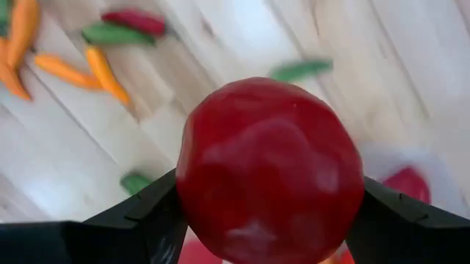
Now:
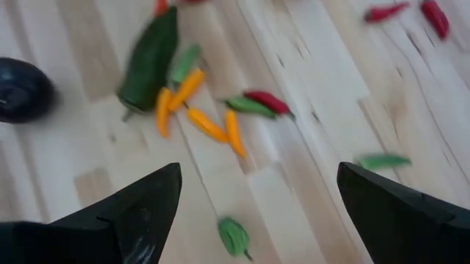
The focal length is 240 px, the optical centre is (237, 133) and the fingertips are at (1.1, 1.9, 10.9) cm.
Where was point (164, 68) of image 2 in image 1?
out of view
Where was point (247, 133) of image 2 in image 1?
[125, 71]
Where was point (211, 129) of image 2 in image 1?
[75, 77]
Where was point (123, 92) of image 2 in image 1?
out of view
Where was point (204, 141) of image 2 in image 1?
[74, 92]
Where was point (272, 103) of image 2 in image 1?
[142, 22]
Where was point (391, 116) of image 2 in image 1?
[309, 5]
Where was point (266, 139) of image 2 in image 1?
[151, 73]
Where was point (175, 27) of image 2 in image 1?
out of view
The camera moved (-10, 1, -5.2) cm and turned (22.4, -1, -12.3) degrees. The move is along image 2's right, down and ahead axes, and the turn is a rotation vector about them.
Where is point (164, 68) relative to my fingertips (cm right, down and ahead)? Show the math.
Same point in image 1: out of view, so can't triangulate
Estimated depth ≈ 26.6 cm
Right of the camera = (x − centre x) × depth / focal length = (164 − 237) × 26.6 / 240 = -8.1 cm
Down from the camera = (y − centre y) × depth / focal length = (68 − 133) × 26.6 / 240 = -7.2 cm
Offset = (right, down, depth) − fingertips = (-8.1, -7.2, 26.6) − (1.1, 1.9, 10.9) = (-9.2, -9.1, 15.7) cm
Between the fingers? no
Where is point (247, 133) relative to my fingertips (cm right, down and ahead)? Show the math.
Same point in image 1: (125, 71)
Lens distortion: small
With the camera's turn undone = (125, 71) rotated by (-22.4, 1, 12.3) degrees = (140, 145)
Parallax in x = 140 − 247 = -107 px
Pixels from centre = 140 − 237 = -97 px
Depth = (focal length × move right − pixels from centre × move ahead) / parallax = (240 × (-10) − (-97) × (-5.2)) / (-107) = (-2400 − 504.4) / (-107) = -2904.4 / (-107) = 27.1 cm
Right of the camera = (x − centre x) × depth / focal length = (247 − 237) × 27.1 / 240 = 1.1 cm
Down from the camera = (y − centre y) × depth / focal length = (133 − 133) × 27.1 / 240 = 0.0 cm
Offset = (right, down, depth) − fingertips = (1.1, 0.0, 27.1) − (1.1, 1.9, 10.9) = (0.0, -1.9, 16.2) cm
Between the fingers? no
